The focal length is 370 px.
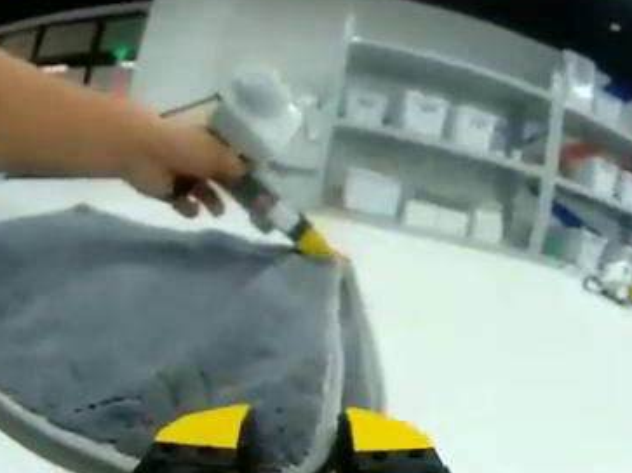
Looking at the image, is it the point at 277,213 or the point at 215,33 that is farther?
the point at 215,33

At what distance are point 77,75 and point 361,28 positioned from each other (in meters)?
3.210

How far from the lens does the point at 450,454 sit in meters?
0.132

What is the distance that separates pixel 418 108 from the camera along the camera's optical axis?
2.175 meters

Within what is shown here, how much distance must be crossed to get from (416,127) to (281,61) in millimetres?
1403

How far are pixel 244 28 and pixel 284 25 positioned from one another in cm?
35.4

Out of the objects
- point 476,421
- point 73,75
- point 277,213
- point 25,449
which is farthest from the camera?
point 73,75

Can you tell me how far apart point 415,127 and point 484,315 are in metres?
2.045

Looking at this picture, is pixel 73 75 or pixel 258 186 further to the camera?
pixel 73 75

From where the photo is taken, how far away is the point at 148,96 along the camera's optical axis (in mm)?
2938

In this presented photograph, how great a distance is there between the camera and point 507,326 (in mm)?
333

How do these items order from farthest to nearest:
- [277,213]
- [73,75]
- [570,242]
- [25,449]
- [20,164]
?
[73,75], [570,242], [277,213], [20,164], [25,449]

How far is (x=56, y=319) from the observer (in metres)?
0.167

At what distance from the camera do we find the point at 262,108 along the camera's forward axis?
0.972 feet

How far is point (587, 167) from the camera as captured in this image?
2.265m

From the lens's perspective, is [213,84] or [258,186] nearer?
[258,186]

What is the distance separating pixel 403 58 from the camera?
2323 mm

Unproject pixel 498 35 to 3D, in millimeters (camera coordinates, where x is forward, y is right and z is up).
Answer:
(2853, 1800, 1913)

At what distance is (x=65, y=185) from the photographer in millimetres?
792

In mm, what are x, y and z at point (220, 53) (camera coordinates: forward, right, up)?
(2874, -806, 1620)

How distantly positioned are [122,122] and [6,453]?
241 millimetres

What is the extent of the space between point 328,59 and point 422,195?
4.513 feet

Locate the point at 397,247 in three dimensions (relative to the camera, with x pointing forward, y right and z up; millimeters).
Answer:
(749, 169, -23)
